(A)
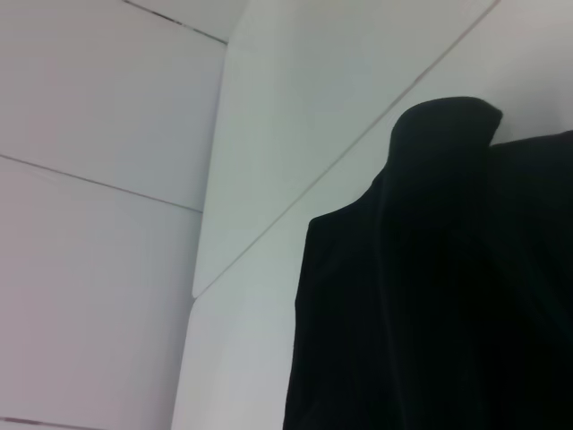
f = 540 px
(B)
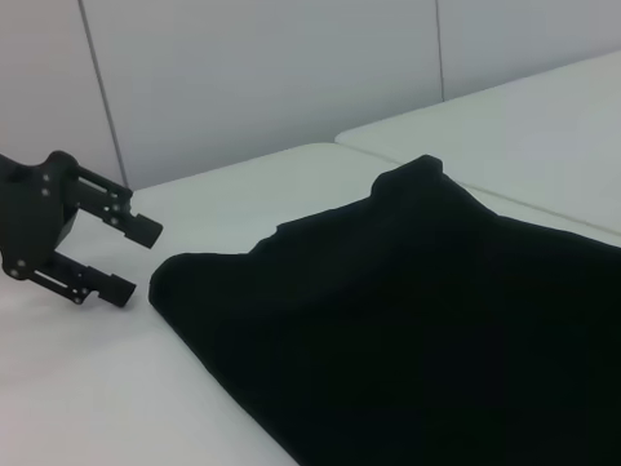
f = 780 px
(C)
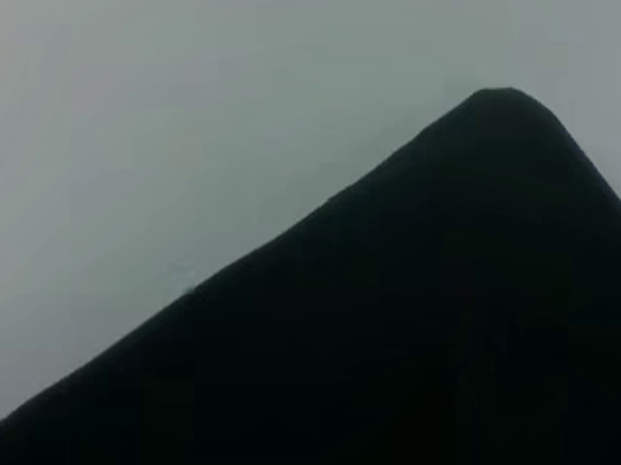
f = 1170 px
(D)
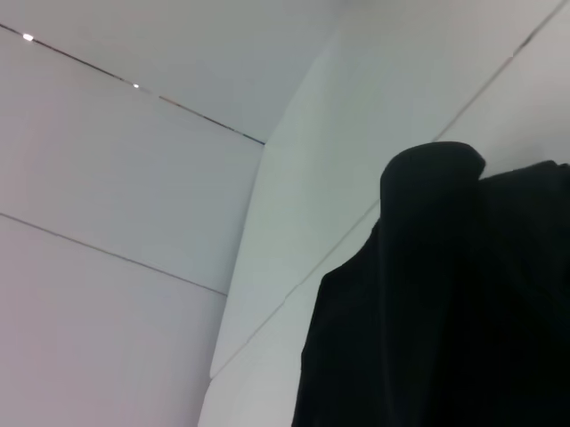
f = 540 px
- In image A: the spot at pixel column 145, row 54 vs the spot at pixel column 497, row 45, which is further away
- The spot at pixel column 145, row 54 is farther.
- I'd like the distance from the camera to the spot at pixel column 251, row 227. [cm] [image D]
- Approximately 104.8 centimeters.
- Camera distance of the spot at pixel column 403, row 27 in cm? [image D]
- The depth is 65.0 centimeters.
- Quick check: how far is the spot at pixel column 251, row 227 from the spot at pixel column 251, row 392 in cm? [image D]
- roughly 44.2 centimeters
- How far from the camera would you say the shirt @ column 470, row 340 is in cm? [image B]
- It's roughly 42.2 centimeters from the lens.
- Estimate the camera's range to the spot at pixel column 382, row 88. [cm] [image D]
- Maybe 63.1 centimeters.
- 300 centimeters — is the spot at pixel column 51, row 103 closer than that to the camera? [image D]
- Yes.
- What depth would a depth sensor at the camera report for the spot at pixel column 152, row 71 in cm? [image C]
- 31.8 centimeters.
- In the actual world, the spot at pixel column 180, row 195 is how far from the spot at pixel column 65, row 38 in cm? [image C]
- About 5.8 centimeters apart.
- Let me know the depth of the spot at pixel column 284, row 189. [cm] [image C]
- I'd say 30.2 centimeters.
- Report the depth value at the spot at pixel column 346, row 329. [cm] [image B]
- I'd say 45.0 centimeters.
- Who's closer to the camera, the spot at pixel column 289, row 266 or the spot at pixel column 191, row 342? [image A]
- The spot at pixel column 289, row 266, I think.
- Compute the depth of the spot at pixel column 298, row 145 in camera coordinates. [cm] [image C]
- 31.0 centimeters or so.
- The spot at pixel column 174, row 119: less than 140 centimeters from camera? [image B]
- Yes.
